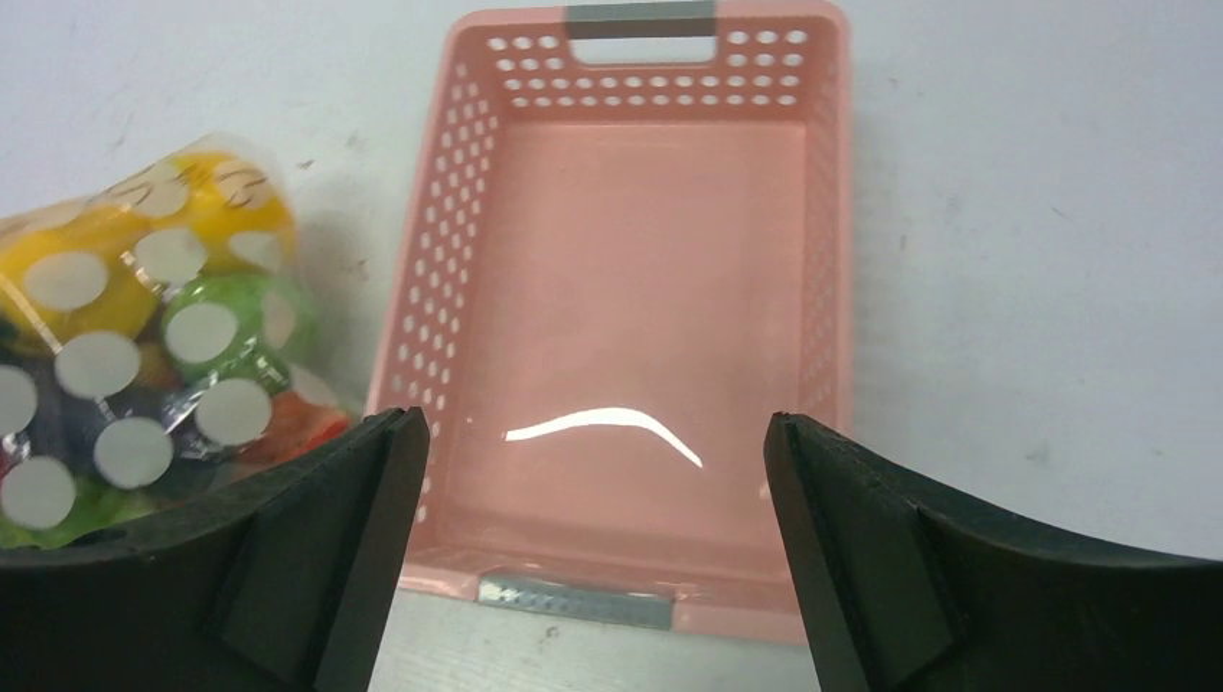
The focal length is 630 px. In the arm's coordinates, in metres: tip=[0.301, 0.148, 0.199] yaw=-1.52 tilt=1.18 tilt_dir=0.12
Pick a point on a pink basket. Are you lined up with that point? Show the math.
Pink basket: pixel (617, 317)
Going straight down, the gripper lands at: (660, 486)
Gap right in the image ~ -0.022 m
Gap up in the image ~ 0.095 m
Image right, in the arm's axes = (cos(yaw), sin(yaw)) = (cos(-1.52), sin(-1.52)) = (0.051, -0.999)
Image up, in the arm's axes = (-sin(yaw), cos(yaw)) = (0.999, 0.051)
Move = gap right * image right + gap up * image up = -0.022 * (0.051, -0.999) + 0.095 * (0.999, 0.051) = (0.094, 0.027) m
Goal = tip + move = (0.301, 0.148) + (0.094, 0.027) = (0.395, 0.175) m
Distance to move = sqrt(0.094**2 + 0.027**2) = 0.098 m
Lined up (within 0.02 m)? 0.098 >= 0.02, so no
